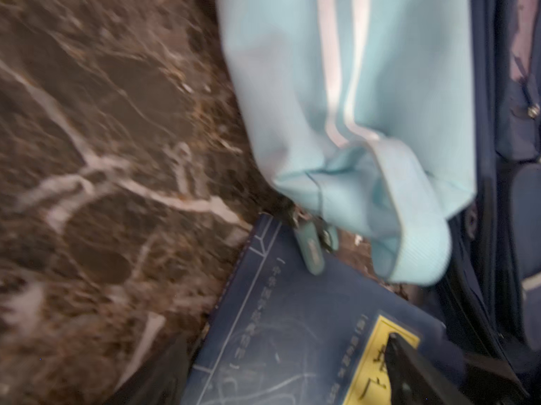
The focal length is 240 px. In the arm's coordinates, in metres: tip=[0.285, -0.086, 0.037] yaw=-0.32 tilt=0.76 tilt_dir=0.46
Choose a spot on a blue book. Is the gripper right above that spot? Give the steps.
Blue book: at (290, 361)
Where the gripper would land: (258, 328)
Error right in the image ≈ 0.016 m
Error up in the image ≈ -0.018 m
Image right, in the arm's axes = (cos(yaw), sin(yaw)) = (cos(-0.32), sin(-0.32)) = (0.949, -0.315)
Image up, in the arm's axes = (-sin(yaw), cos(yaw)) = (0.315, 0.949)
Move = error right · image right + error up · image up = 0.016 · (0.949, -0.315) + (-0.018) · (0.315, 0.949) = (0.010, -0.022) m
Goal = tip + move = (0.285, -0.086) + (0.010, -0.022) = (0.295, -0.108) m
Length of the move = √(0.010² + (-0.022)²) = 0.024 m
Lined up (within 0.02 m)? 0.024 ≥ 0.02, so no
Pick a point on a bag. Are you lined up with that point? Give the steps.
Bag: at (351, 75)
Where the gripper would land: (258, 328)
Error right in the image ≈ 0.033 m
Error up in the image ≈ 0.110 m
Image right, in the arm's axes = (cos(yaw), sin(yaw)) = (cos(-0.32), sin(-0.32)) = (0.949, -0.315)
Image up, in the arm's axes = (-sin(yaw), cos(yaw)) = (0.315, 0.949)
Move = error right · image right + error up · image up = 0.033 · (0.949, -0.315) + 0.110 · (0.315, 0.949) = (0.066, 0.094) m
Goal = tip + move = (0.285, -0.086) + (0.066, 0.094) = (0.351, 0.008) m
Length of the move = √(0.066² + 0.094²) = 0.115 m
Lined up (within 0.02 m)? 0.115 ≥ 0.02, so no
